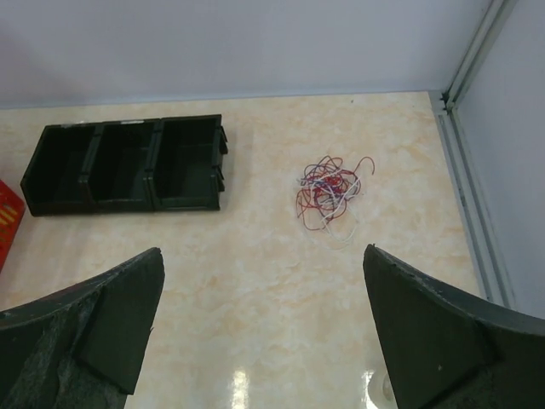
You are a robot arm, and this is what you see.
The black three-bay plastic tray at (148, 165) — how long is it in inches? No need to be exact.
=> Approx. 14 in.
